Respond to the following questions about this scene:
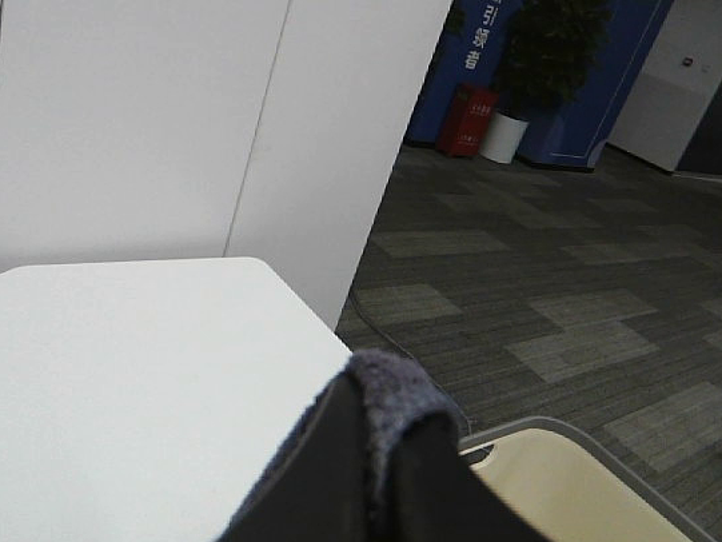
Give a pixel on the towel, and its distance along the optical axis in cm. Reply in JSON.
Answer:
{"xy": [395, 391], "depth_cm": 10.8}

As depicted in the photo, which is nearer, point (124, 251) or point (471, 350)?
point (124, 251)

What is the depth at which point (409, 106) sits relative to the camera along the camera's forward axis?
1376mm

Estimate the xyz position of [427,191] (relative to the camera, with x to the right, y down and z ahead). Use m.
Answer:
(0.428, -0.510, 4.198)

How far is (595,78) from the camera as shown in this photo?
5564 mm

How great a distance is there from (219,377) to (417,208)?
305.1cm

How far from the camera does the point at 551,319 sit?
306.5 centimetres

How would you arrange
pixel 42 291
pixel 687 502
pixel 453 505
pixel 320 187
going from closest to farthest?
pixel 453 505 → pixel 42 291 → pixel 320 187 → pixel 687 502

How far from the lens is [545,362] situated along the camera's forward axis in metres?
2.689

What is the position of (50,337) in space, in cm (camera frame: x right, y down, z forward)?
(-39.5, 8.4, 85.3)

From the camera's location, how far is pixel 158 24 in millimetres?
929

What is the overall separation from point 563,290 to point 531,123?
2.584 meters

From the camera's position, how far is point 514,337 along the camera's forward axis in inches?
110.05

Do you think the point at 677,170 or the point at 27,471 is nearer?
the point at 27,471

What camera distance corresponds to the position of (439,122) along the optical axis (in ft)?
16.544

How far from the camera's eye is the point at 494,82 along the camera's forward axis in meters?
5.160

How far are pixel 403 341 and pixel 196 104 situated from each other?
160.6 cm

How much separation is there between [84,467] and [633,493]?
535mm
